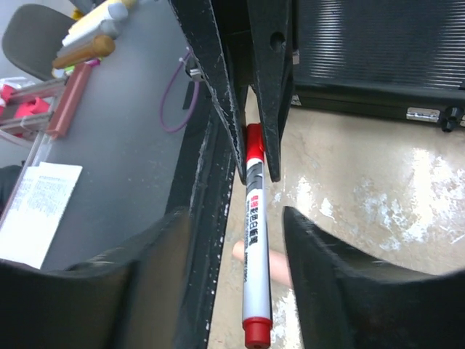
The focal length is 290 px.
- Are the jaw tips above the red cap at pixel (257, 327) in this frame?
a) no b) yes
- b
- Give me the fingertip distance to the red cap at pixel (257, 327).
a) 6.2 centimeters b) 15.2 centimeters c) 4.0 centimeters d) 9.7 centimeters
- a
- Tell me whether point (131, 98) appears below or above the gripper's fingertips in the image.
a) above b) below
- a
